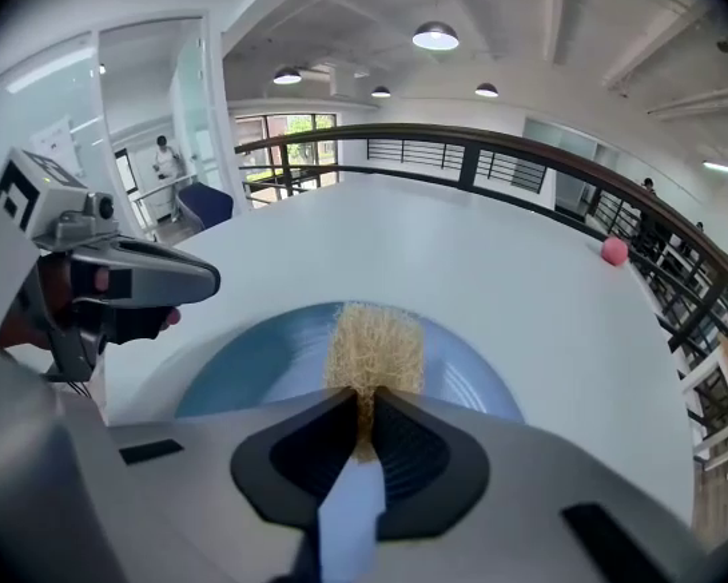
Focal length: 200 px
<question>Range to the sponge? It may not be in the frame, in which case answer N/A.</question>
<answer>It's 0.113m away.</answer>
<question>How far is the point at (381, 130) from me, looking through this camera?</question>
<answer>It's roughly 0.799m from the lens.</answer>
